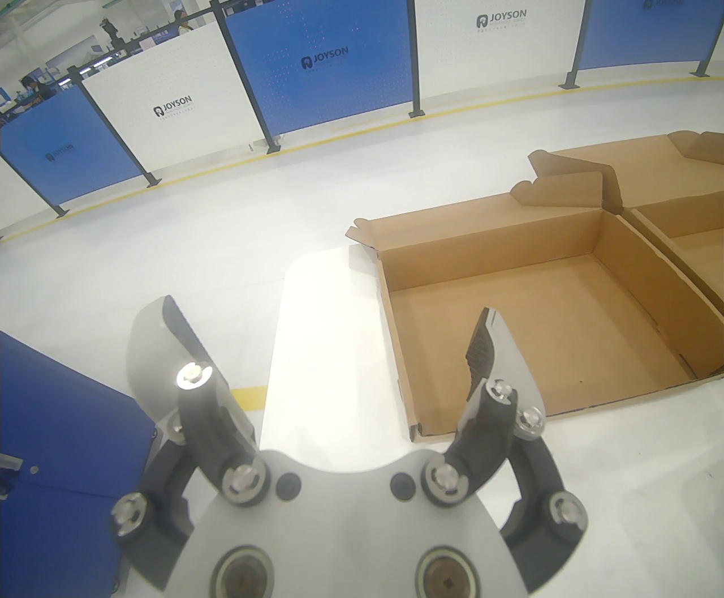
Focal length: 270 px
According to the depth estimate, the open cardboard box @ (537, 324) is 1.1 ft from the camera.
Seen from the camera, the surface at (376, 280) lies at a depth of 1.4 ft.
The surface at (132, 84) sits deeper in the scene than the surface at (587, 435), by 6.5 ft.
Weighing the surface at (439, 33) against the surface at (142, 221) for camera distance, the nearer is the surface at (439, 33).
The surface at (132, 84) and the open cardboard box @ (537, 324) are 11.5 ft apart.
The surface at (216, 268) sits 5.7 ft from the camera.
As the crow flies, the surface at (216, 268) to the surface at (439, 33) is 8.3 ft.
